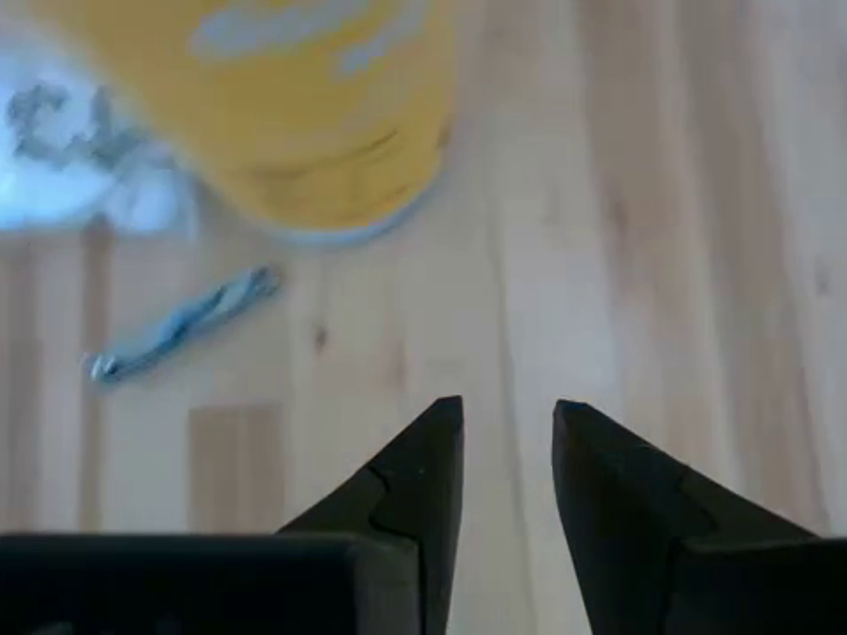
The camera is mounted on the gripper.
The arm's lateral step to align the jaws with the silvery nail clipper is 11.2 cm left.
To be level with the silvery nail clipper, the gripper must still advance 12.8 cm.
